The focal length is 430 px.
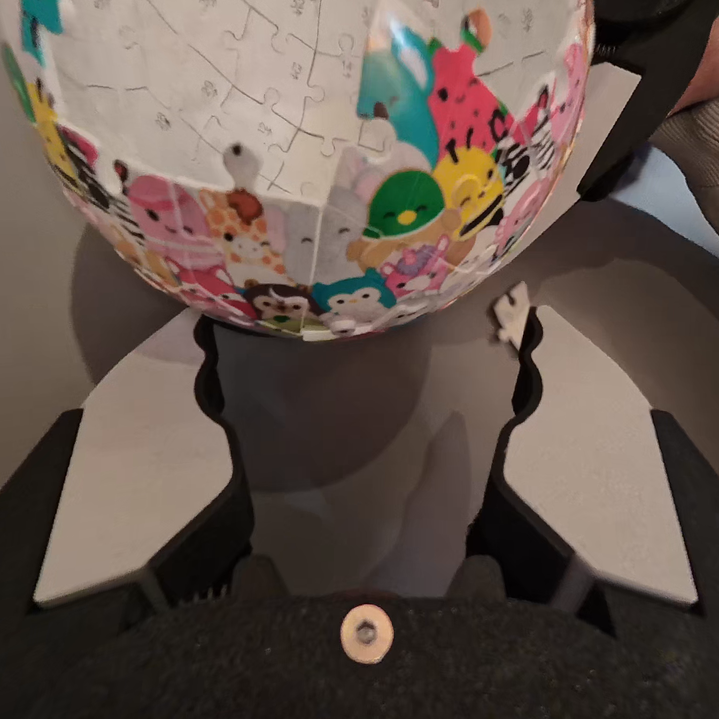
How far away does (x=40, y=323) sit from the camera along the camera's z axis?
135 mm

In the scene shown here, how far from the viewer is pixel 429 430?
176 mm

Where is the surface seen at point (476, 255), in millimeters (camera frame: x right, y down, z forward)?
(24, -22, 86)

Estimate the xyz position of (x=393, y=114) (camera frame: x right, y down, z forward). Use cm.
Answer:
(0.5, -3.5, 5.9)

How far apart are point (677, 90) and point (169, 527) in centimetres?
18.2

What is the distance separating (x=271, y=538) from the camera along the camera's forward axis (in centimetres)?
14.4

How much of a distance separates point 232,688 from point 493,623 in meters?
0.029

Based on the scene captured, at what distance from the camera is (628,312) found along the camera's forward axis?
0.244 m

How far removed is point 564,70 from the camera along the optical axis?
70 mm

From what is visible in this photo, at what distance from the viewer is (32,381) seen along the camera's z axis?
131mm

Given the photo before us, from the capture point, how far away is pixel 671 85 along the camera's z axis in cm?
12.9

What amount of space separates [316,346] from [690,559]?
0.128m

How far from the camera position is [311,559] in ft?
0.483

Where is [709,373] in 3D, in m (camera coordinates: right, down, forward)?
(0.216, 0.008, 0.258)

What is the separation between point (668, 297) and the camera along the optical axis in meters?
0.263

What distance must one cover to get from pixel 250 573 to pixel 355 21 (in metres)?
0.147
